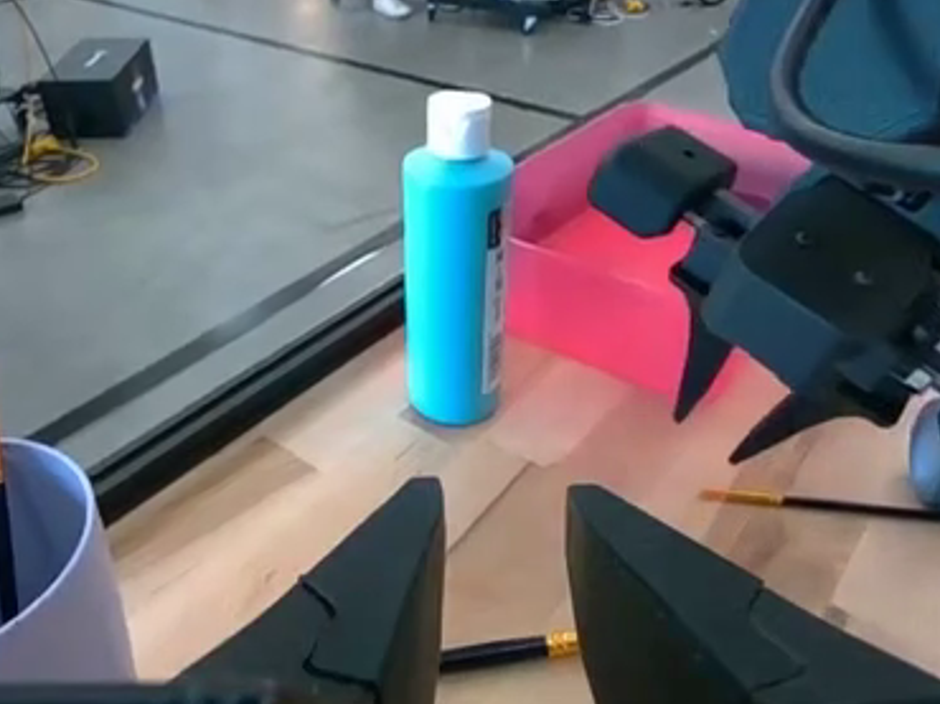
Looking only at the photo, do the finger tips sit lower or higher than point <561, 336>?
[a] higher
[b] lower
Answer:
b
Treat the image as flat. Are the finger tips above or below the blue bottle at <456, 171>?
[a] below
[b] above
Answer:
a
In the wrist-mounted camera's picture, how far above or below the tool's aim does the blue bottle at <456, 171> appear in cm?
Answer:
1.5 cm up
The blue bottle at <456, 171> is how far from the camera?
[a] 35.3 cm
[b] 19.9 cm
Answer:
a
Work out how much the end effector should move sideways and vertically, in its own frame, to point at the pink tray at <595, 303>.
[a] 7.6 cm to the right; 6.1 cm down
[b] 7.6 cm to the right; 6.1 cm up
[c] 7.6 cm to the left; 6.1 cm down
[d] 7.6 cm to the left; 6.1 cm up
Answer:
a
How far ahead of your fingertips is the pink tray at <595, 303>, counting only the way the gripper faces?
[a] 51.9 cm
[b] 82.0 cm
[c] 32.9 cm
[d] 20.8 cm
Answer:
c
